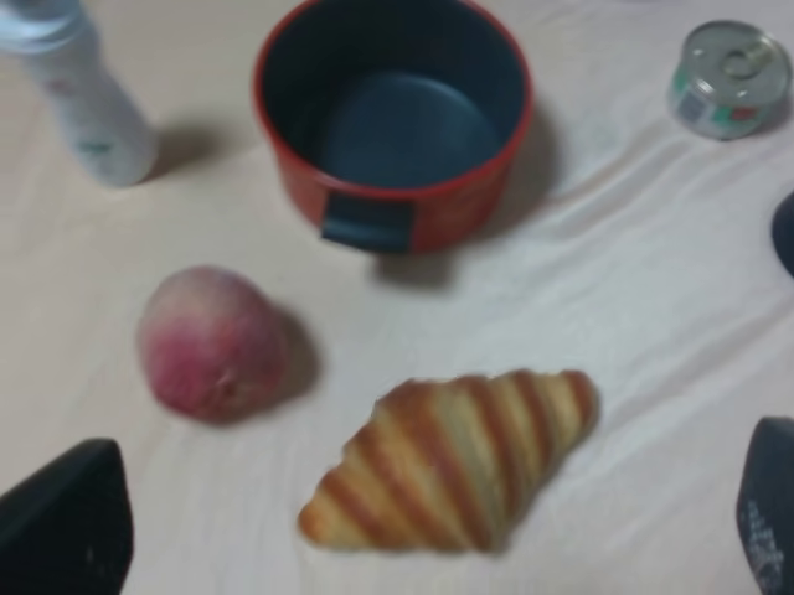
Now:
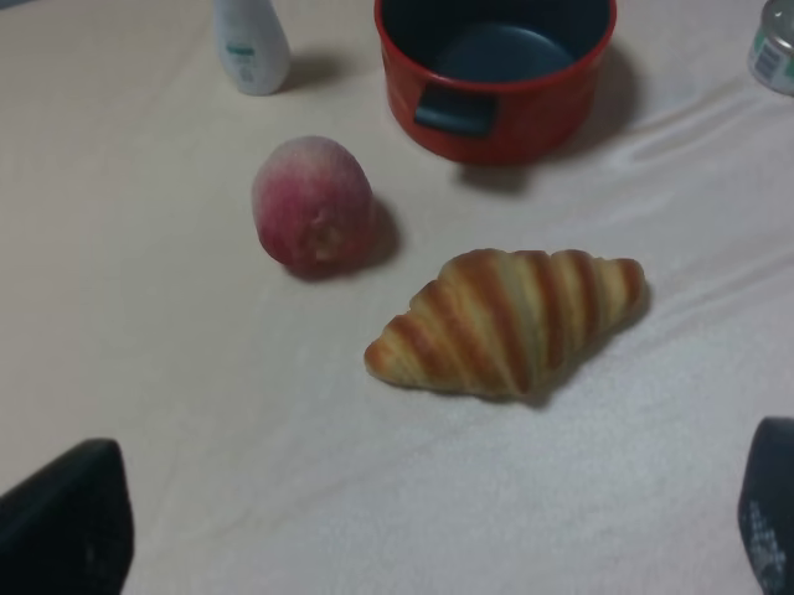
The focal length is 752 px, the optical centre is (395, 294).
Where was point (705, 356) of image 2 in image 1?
[664, 467]
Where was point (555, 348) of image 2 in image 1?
[513, 501]
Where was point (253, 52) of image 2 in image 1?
[111, 147]
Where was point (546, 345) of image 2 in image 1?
[503, 500]
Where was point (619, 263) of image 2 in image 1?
[567, 378]
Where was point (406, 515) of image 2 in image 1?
out of view
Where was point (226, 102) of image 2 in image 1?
[89, 198]
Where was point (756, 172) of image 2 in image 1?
[689, 236]
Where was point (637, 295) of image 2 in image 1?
[589, 413]
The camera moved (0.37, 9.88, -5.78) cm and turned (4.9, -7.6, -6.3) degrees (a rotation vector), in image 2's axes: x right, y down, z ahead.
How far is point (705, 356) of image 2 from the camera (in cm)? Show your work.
Match in image 1: (664, 467)
Lens distortion: small
With the camera's turn undone = (664, 467) rotated by (-4.9, 7.6, 6.3) degrees = (765, 586)
Disparity in y = 586 - 356 = 230 px
Pixels from centre = 586 - 294 = 292 px
Depth = (focal length * move down - pixels from centre * move ahead) / disparity = (752 * 9.88 - 292 * (-5.78)) / 230 = (7429.76 - (-1687.76)) / 230 = 9117.52 / 230 = 39.6 cm
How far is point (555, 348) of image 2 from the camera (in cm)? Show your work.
Match in image 1: (513, 501)
Lens distortion: small
With the camera's turn undone = (513, 501) rotated by (-4.9, 7.6, 6.3) degrees = (594, 597)
Disparity in y = 597 - 348 = 249 px
Pixels from centre = 597 - 294 = 303 px
Depth = (focal length * move down - pixels from centre * move ahead) / disparity = (752 * 9.88 - 303 * (-5.78)) / 249 = (7429.76 - (-1751.34)) / 249 = 9181.1 / 249 = 36.9 cm
